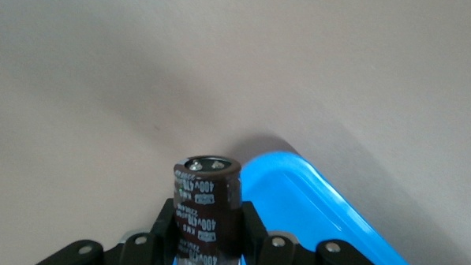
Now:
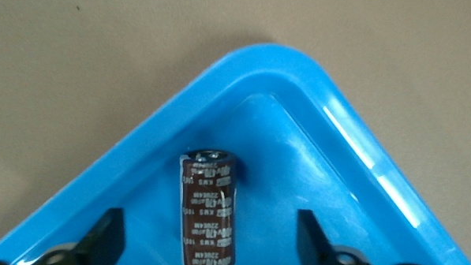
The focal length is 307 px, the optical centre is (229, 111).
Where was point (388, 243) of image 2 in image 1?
hidden
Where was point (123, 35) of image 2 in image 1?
[188, 144]
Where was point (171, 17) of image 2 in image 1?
[217, 130]
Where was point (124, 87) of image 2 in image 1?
hidden
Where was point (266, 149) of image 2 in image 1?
[283, 206]
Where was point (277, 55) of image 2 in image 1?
[285, 160]
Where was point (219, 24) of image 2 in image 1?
[247, 132]
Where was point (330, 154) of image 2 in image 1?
[324, 207]
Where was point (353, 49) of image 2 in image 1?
[333, 140]
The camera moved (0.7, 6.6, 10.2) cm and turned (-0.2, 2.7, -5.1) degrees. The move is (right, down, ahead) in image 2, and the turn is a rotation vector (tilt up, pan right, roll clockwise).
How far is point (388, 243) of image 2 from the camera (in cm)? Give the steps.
In image 1: hidden, so can't triangulate
Depth by eye ≈ 18.1 cm
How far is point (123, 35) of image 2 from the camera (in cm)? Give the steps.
In image 1: (188, 144)
Lens distortion: small
Corrected for the turn = (188, 144) rotated by (0.2, -2.7, 5.1) degrees = (170, 139)
Disparity in y = 139 − 35 = 104 px
Pixels from centre = 139 − 111 = 28 px
Depth = (focal length × move down − pixels from centre × move ahead) ÷ disparity = (307 × 6.6 − 28 × 10.2) ÷ 104 = (2026.2 − 285.6) ÷ 104 = 1740.6 ÷ 104 = 16.7 cm
